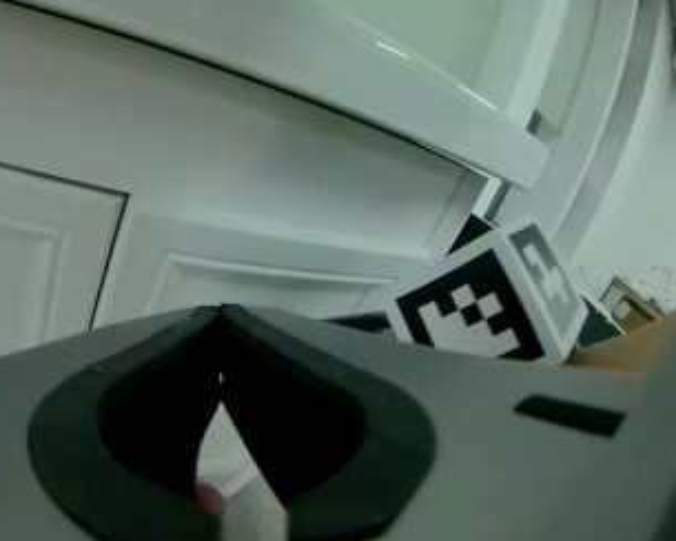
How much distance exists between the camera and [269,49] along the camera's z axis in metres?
0.130

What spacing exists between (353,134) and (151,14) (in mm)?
161

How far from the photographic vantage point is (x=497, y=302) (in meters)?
0.161

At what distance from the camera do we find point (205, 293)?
248 millimetres

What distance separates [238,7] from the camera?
110 millimetres

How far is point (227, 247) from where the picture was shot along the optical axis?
226 mm

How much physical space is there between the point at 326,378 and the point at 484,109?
24.4 cm

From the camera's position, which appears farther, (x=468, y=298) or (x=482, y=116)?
(x=482, y=116)

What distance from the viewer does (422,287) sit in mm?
180

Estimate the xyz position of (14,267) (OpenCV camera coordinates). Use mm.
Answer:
(-208, 15, 160)

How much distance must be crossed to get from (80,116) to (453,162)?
0.990 ft

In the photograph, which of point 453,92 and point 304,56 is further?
point 453,92

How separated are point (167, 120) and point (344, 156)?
12.9 cm

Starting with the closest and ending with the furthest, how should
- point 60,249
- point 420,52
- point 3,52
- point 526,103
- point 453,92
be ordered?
point 3,52 → point 60,249 → point 453,92 → point 420,52 → point 526,103

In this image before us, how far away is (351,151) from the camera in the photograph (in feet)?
0.779

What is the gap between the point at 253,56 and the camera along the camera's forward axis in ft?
0.421

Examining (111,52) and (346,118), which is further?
(346,118)

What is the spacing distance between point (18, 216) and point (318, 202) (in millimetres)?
208

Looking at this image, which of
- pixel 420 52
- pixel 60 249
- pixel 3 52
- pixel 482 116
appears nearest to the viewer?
pixel 3 52

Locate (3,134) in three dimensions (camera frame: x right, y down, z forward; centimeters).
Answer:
(-17.6, -6.1, 10.9)

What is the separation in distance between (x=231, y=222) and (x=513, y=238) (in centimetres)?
16.3

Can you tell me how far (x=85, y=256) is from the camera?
7.14 inches

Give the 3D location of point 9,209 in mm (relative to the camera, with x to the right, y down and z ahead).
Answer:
(-191, -22, 136)
